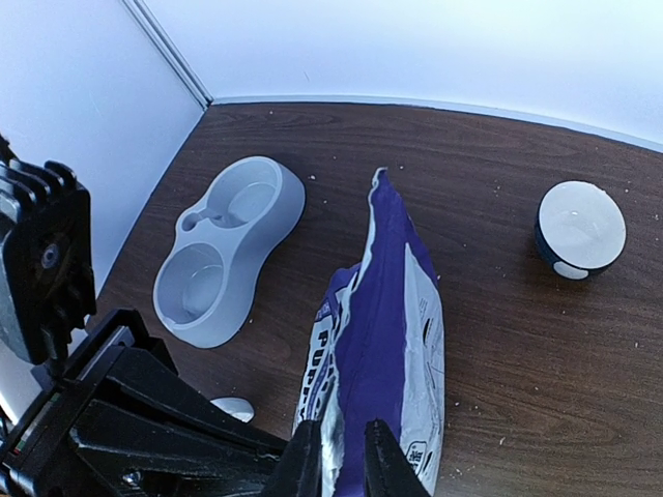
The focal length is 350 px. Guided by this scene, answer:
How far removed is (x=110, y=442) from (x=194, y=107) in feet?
2.781

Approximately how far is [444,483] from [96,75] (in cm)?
85.7

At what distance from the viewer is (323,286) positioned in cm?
45.2

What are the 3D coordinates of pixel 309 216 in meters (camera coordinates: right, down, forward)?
(-0.040, -0.043, 0.511)

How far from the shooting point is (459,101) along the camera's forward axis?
0.536 metres

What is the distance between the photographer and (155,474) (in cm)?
9.8

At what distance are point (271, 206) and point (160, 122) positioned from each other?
1.453 feet

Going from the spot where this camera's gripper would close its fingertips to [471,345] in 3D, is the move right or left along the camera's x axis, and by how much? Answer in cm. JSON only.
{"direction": "right", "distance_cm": 15.0}

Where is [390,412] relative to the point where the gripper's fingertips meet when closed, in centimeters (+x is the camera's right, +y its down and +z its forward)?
(1.8, 0.7, 2.7)

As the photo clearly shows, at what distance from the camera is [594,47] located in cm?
33.6

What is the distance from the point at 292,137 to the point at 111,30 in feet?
1.496

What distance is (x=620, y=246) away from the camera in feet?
0.975

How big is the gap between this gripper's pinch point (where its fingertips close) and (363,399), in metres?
0.023

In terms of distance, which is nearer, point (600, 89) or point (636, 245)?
point (636, 245)

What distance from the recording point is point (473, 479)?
29.5cm

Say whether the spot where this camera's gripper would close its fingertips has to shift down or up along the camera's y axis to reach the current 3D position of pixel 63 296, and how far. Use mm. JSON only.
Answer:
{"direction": "up", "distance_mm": 40}

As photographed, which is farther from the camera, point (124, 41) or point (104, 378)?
point (124, 41)

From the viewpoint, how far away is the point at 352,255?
18.17 inches

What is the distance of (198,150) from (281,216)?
324mm

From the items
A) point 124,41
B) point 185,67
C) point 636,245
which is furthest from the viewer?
point 185,67

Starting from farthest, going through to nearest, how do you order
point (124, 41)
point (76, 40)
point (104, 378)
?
point (124, 41) > point (76, 40) > point (104, 378)

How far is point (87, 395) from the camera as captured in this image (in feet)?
0.307

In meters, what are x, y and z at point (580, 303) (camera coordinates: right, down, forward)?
(0.288, 0.068, 0.342)

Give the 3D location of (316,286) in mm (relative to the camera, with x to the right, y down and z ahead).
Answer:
(-26, 52, 456)

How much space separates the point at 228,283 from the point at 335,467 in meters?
0.368

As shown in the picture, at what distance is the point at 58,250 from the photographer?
0.073 m
